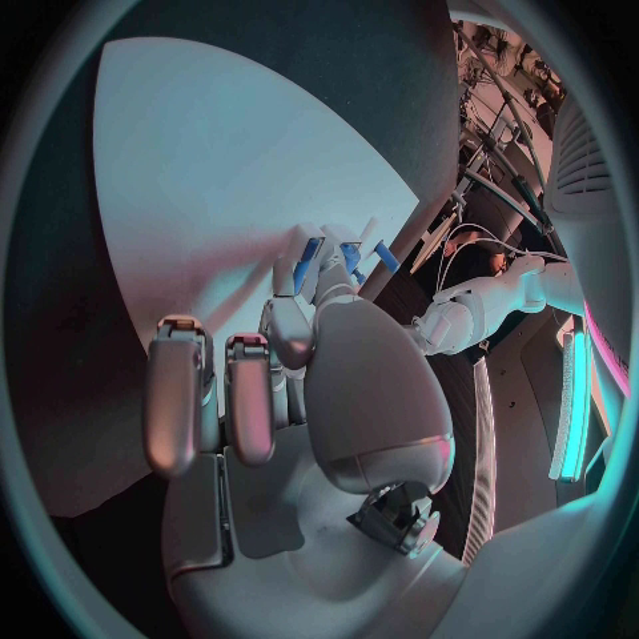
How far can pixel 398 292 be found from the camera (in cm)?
183.2

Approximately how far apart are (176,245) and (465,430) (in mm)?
2412

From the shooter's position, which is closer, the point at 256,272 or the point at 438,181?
the point at 256,272

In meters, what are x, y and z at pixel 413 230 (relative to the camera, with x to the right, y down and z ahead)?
(0.264, -0.188, 0.416)

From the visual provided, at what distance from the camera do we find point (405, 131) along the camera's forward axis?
0.123 metres

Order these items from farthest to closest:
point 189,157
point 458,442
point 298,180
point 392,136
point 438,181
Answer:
point 458,442
point 438,181
point 392,136
point 298,180
point 189,157

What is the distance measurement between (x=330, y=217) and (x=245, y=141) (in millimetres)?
93

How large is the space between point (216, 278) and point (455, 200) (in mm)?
1494

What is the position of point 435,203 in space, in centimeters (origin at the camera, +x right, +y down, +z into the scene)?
(34.0, -26.0, 39.5)

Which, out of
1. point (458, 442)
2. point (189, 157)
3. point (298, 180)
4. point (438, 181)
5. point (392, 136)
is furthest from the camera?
point (458, 442)

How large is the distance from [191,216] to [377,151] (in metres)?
0.145

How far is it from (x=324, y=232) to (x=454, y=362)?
254.6 centimetres

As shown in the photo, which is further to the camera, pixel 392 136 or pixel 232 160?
pixel 392 136

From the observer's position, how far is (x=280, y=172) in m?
0.085

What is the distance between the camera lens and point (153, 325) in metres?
0.082

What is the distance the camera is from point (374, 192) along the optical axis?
161 millimetres

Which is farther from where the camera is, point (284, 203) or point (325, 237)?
point (325, 237)

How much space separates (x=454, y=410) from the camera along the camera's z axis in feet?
4.795

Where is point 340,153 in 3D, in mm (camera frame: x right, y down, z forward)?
(17, -89, 101)

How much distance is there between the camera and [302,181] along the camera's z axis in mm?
99

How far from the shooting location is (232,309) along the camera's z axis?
0.434 feet

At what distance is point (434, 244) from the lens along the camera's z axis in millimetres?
1306

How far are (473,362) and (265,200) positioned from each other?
3.413 metres
